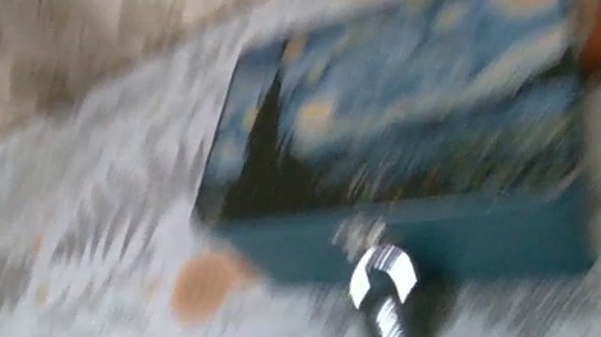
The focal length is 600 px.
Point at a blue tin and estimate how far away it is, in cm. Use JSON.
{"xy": [419, 117], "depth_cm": 25.5}
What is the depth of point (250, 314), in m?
0.346
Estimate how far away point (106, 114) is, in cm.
55.0
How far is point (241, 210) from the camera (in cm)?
28.4
